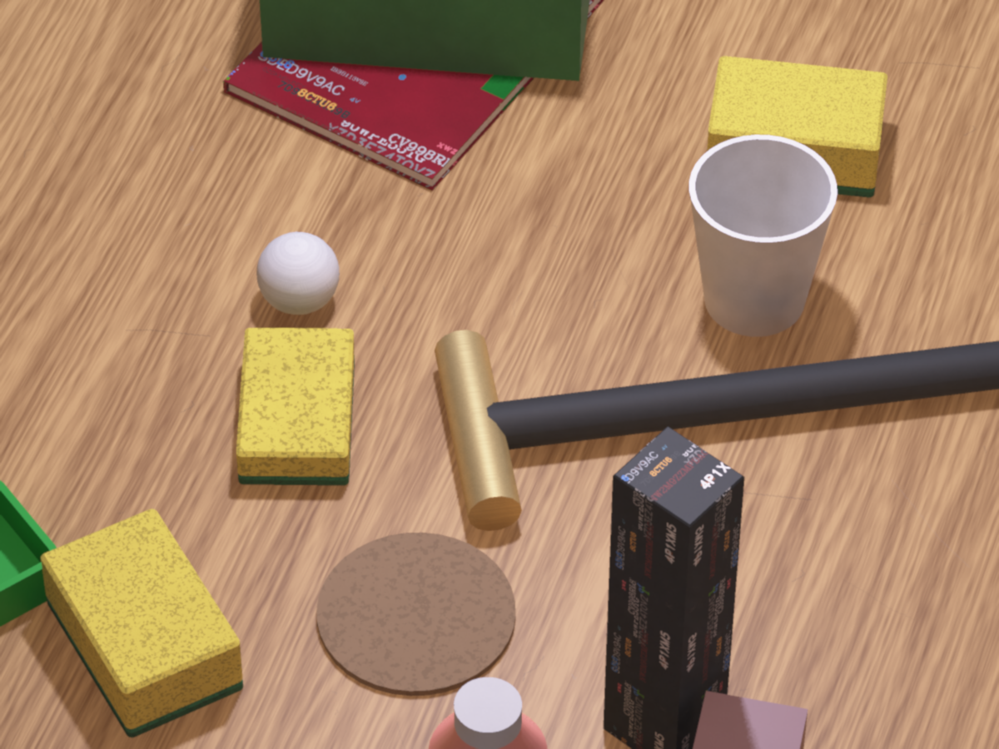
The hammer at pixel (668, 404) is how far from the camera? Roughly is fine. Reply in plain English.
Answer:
Estimated at 6ft.
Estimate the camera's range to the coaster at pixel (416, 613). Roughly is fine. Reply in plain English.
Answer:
About 6ft from the camera.
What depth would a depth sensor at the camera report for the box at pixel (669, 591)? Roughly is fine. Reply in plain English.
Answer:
I'd estimate 6ft.
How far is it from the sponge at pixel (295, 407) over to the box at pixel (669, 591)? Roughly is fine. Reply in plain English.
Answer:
Roughly 1ft in a straight line.
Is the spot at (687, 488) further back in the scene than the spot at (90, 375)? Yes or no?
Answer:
No
